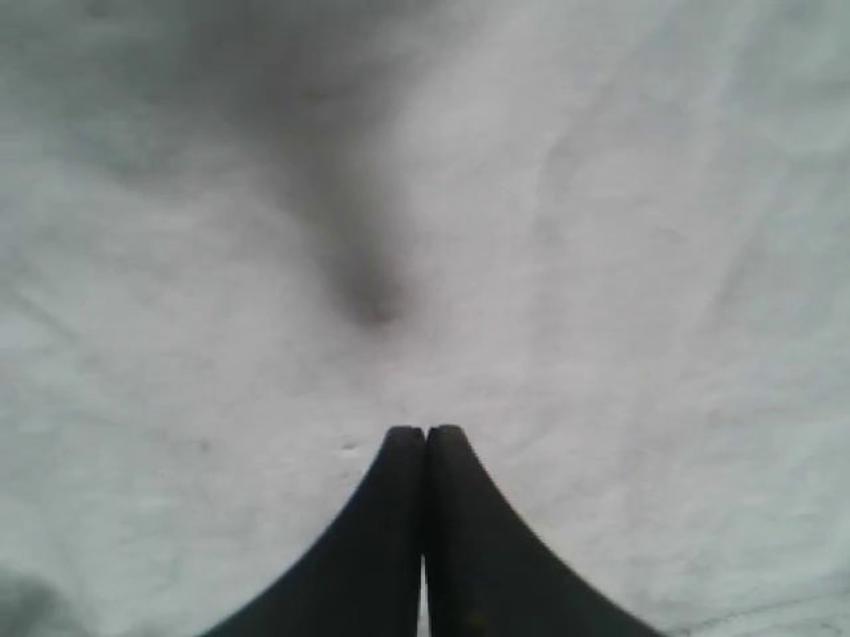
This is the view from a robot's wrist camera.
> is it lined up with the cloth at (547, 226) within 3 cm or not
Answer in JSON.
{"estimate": false}
